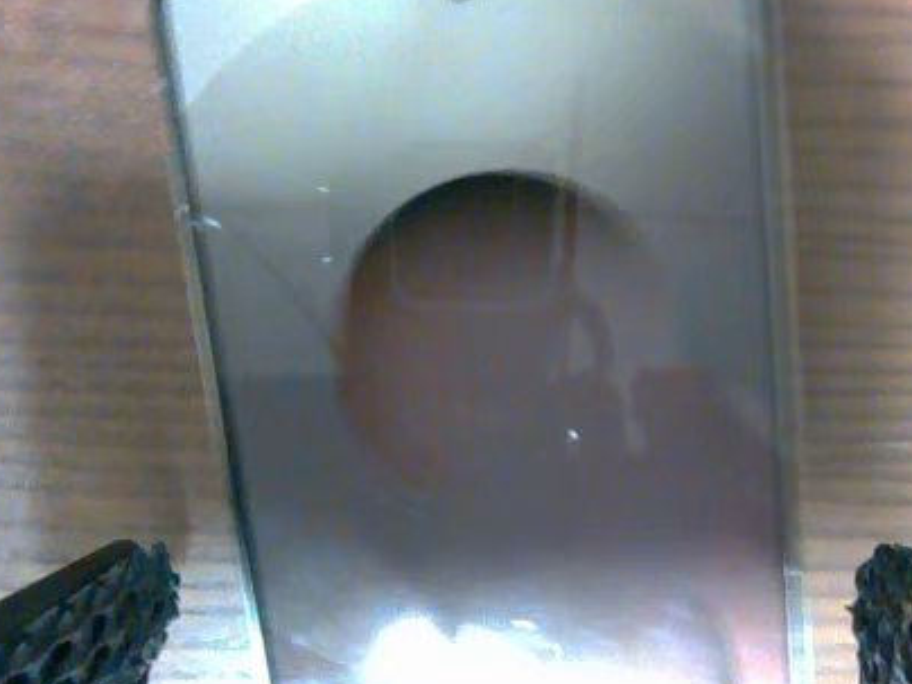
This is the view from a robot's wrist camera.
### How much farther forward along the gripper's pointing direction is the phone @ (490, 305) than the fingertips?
Roughly 2.4 cm

